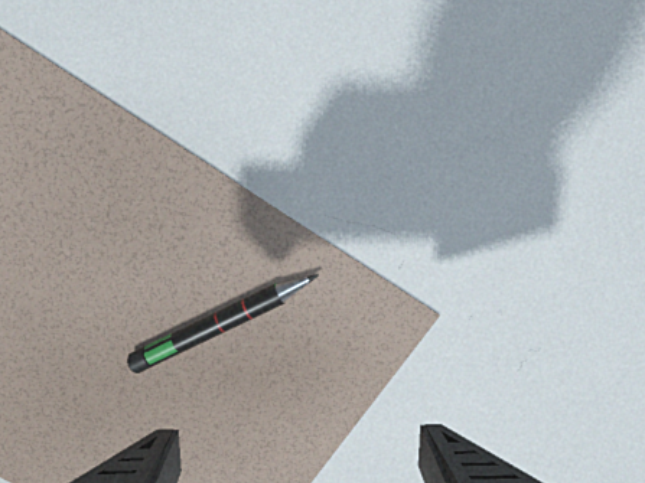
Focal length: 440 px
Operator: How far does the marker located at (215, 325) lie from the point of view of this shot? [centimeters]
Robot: about 22.0 centimeters
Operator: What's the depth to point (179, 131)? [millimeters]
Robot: about 212 millimeters
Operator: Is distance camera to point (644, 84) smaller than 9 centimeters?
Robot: no
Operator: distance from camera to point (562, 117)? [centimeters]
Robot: about 21.5 centimeters
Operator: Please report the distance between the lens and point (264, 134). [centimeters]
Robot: about 21.3 centimeters
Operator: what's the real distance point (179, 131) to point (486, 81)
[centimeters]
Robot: about 14.9 centimeters
